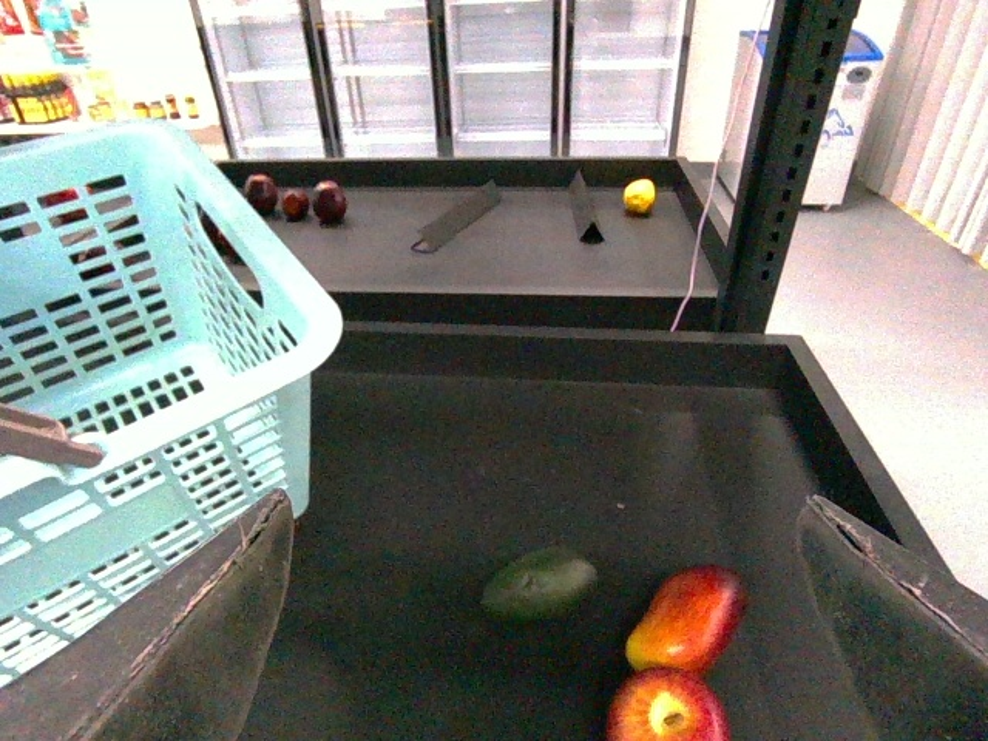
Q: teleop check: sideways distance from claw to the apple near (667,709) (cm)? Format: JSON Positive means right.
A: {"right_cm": 10.4}
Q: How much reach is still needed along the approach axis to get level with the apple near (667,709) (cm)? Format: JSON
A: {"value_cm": 16.0}
